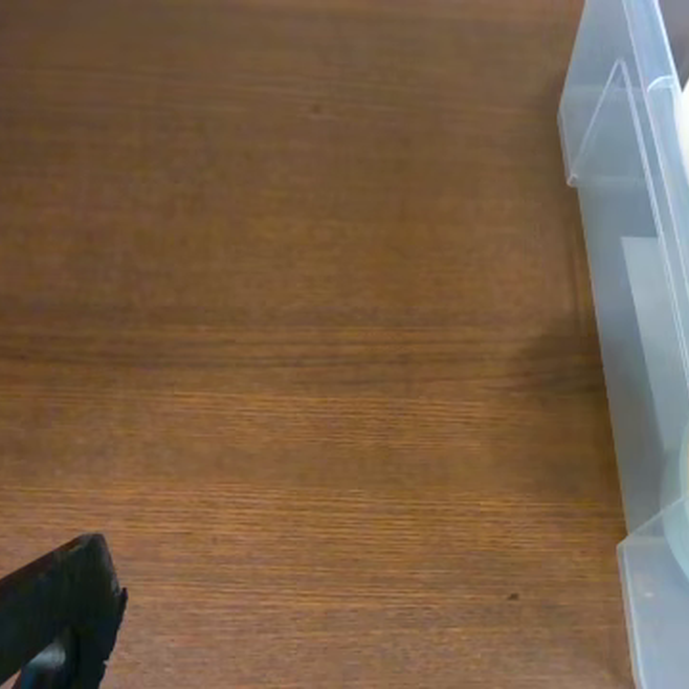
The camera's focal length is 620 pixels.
[request] Please say whether the container near x=680, y=393 lies to the right of the robot's hand.
[reply] yes
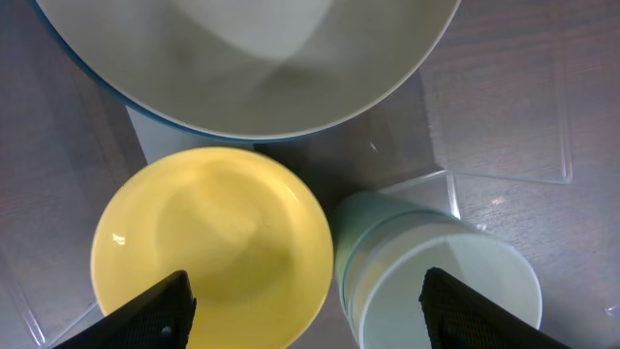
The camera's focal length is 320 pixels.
[request] Please say whether the yellow bowl near x=214, y=214 lies to the right of the robot's hand.
[reply] no
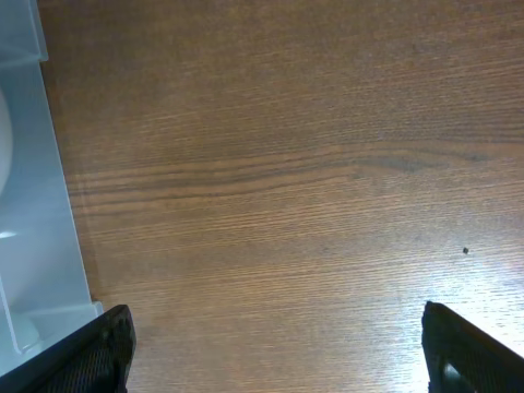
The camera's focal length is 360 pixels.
[request] Please say whether the container near x=9, y=296 lies to the right of the robot's hand.
[reply] no
